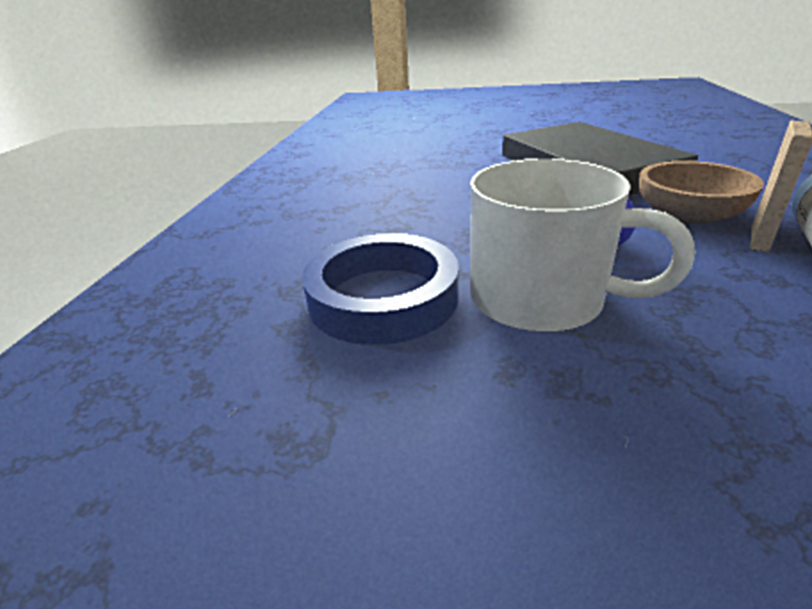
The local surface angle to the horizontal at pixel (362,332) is 90 degrees.
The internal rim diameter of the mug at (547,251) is 8.4 centimeters.
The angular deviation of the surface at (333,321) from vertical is 0 degrees.
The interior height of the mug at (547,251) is 6.9 centimeters.
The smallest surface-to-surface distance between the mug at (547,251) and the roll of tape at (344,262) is 0.8 centimeters.
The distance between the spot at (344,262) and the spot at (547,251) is 14.5 centimeters.
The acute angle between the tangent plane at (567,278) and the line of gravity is 1 degree.
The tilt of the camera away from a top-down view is 56 degrees.
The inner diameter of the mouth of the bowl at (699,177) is 7.6 centimeters.
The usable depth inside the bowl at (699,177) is 2.8 centimeters.
